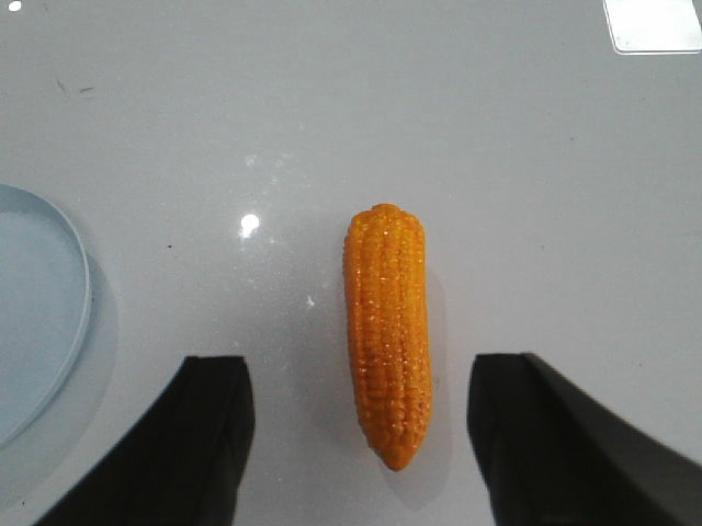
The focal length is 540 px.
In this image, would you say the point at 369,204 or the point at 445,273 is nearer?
the point at 445,273

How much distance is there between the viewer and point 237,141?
15.01 inches

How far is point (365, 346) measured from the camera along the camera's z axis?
0.877 ft

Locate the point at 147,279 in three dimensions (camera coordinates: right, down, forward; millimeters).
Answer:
(-124, 18, 337)

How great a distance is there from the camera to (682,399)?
0.934 feet

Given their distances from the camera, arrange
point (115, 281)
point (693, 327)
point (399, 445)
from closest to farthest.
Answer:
1. point (399, 445)
2. point (693, 327)
3. point (115, 281)

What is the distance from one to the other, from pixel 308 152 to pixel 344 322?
0.413ft

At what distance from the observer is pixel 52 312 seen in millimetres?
330

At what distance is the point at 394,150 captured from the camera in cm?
36.9

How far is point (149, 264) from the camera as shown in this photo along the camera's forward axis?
34.2 centimetres

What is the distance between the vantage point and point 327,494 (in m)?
0.276

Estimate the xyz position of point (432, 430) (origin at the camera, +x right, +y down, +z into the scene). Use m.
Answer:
(0.045, 0.095, 0.287)

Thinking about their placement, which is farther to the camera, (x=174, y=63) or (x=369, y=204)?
(x=174, y=63)

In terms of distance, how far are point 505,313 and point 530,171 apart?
102mm

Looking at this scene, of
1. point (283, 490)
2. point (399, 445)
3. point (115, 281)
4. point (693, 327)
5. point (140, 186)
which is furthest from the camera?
point (140, 186)

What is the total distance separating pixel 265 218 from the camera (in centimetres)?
35.2

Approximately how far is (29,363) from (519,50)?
0.387 m

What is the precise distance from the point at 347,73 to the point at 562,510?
369 mm

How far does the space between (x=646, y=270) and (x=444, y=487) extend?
0.171 meters

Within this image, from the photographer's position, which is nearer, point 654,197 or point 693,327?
point 693,327

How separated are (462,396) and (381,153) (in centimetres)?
16.8

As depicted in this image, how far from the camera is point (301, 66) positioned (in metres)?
0.410

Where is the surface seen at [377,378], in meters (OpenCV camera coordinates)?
(0.015, 0.062, 0.262)
